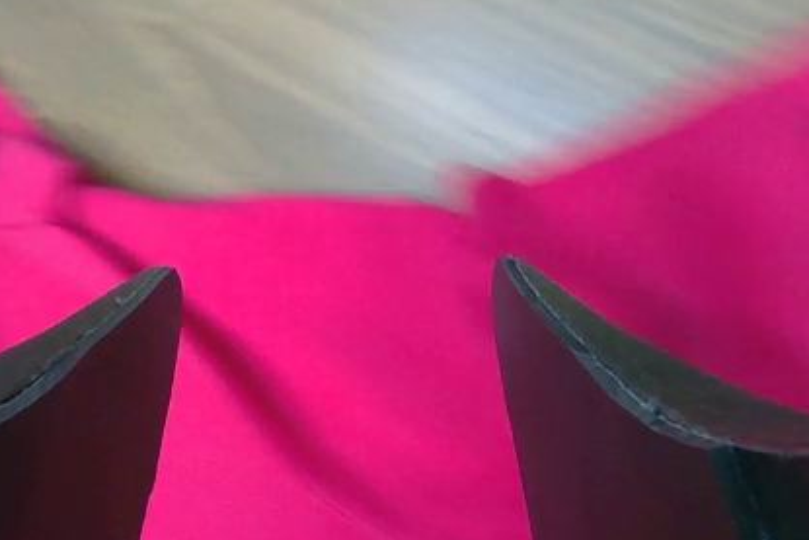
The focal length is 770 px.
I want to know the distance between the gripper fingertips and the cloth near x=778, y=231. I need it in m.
The gap is 0.138 metres.

